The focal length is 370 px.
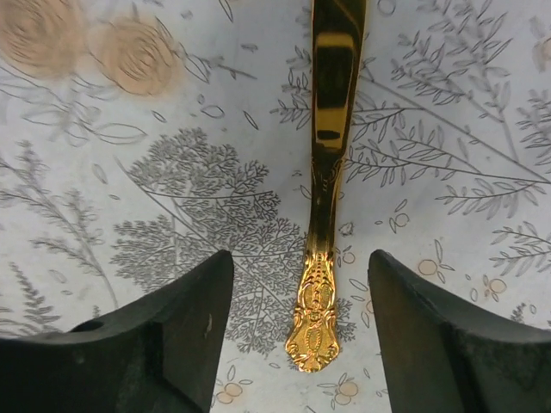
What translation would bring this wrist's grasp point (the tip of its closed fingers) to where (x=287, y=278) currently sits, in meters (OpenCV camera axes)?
(-0.005, 0.013, 0.022)

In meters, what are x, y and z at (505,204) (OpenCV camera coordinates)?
(0.096, -0.001, 0.148)

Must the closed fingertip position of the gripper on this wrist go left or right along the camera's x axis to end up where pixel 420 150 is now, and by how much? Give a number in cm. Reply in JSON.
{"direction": "right", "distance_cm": 4.8}

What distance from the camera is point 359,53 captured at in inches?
5.27

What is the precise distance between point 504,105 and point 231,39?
10.5 cm

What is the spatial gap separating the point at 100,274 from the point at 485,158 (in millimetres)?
178

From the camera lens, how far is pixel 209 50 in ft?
0.461

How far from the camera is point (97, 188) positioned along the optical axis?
0.165 meters

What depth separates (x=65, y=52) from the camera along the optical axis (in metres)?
0.147

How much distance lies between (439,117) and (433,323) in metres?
0.093

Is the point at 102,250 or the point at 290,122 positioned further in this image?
the point at 102,250

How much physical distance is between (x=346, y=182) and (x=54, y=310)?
0.157 metres

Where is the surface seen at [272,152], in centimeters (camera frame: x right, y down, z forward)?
(-0.1, -2.2, 15.1)

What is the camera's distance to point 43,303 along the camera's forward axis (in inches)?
7.49

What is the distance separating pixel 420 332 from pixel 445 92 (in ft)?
0.313

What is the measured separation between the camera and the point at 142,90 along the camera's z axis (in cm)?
14.9

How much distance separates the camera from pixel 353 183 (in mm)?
152

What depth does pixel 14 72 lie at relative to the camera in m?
0.152

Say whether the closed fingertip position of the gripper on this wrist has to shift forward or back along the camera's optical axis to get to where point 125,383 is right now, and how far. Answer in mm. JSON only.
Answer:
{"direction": "back", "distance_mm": 86}

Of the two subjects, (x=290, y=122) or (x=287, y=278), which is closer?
(x=290, y=122)

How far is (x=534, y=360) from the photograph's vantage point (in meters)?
0.043

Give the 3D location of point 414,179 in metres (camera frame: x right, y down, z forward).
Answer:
(0.057, -0.011, 0.148)

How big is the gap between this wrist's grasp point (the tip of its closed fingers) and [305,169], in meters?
0.035

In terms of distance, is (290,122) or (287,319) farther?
(287,319)
